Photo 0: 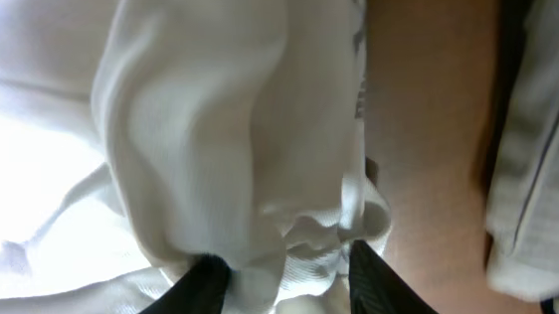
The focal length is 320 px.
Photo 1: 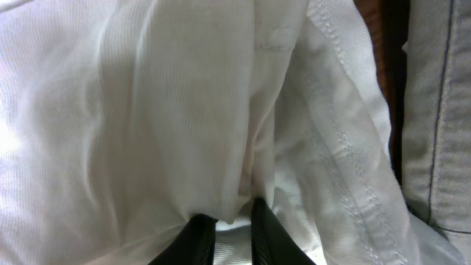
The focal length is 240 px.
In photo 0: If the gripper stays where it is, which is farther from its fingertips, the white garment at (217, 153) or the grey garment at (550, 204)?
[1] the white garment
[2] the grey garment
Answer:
2
